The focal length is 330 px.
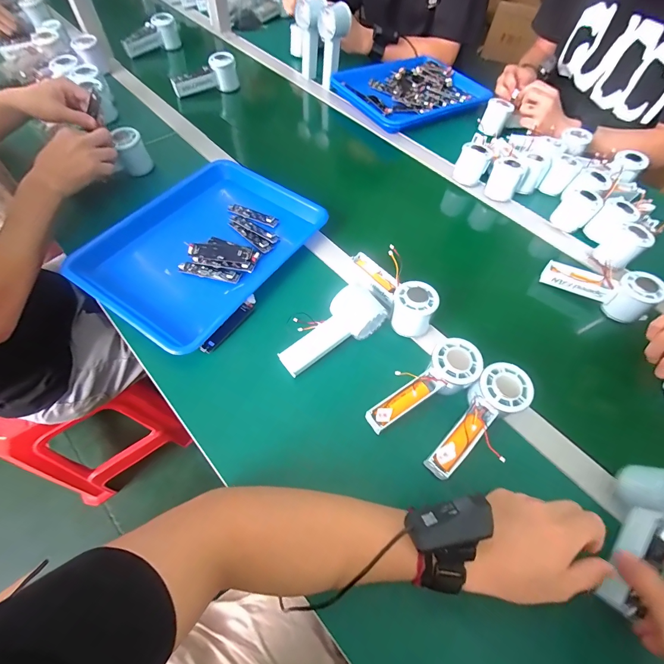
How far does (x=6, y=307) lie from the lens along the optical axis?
0.436m

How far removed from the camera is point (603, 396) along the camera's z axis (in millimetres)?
564

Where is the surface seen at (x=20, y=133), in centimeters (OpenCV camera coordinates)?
(-59.6, -38.0, 63.7)

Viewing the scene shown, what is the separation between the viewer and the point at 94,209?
56.8 cm

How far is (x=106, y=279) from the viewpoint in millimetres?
546

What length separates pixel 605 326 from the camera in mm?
544

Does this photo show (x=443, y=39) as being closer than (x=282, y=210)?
No

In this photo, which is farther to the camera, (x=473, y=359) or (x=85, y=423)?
(x=85, y=423)

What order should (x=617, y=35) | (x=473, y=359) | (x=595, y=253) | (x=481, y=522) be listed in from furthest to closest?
(x=617, y=35)
(x=595, y=253)
(x=473, y=359)
(x=481, y=522)

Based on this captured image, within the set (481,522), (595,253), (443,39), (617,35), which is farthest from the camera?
(443,39)

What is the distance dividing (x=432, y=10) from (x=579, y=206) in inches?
32.52

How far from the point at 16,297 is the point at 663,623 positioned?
76.6 centimetres

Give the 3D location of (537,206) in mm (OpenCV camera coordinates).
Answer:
(419, -256, 678)

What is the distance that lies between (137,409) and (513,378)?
0.888 m

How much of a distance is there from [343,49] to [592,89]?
653mm

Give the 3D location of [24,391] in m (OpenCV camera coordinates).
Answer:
(-0.545, 0.105, 0.590)

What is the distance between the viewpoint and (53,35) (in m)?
0.803

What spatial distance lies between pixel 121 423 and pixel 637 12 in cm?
178.1

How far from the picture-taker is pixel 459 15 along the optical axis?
3.024ft

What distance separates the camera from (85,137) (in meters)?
0.518

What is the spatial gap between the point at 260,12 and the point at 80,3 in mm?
514

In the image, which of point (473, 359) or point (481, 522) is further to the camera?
point (473, 359)

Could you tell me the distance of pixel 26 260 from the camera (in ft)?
1.578
